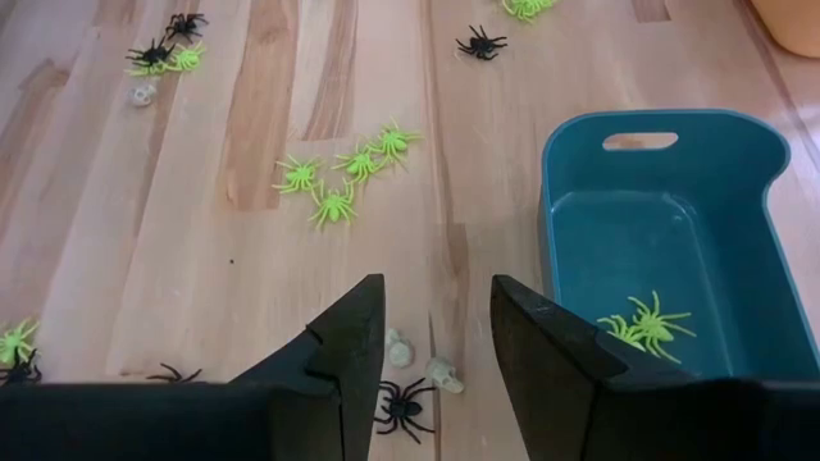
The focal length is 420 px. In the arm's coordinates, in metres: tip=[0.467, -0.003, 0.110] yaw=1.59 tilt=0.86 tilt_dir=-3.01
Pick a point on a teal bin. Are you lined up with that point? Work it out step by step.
Teal bin: at (666, 142)
Spot straight below the gripper: (454, 367)
Error right in the picture ≈ 0.110 m
Error up in the picture ≈ 0.098 m
Picture right, in the arm's axes = (cos(yaw), sin(yaw)) = (cos(1.59), sin(1.59)) = (-0.019, 1.000)
Picture up, in the arm's axes = (-sin(yaw), cos(yaw)) = (-1.000, -0.019)
Move = error right × picture right + error up × picture up = 0.110 × (-0.019, 1.000) + 0.098 × (-1.000, -0.019) = (-0.100, 0.108) m
Target = tip + move = (0.467, -0.003) + (-0.100, 0.108) = (0.367, 0.105) m
Distance to move = √((-0.100)² + 0.108²) = 0.147 m
Lined up (within 0.02 m)? 0.147 ≥ 0.02, so no
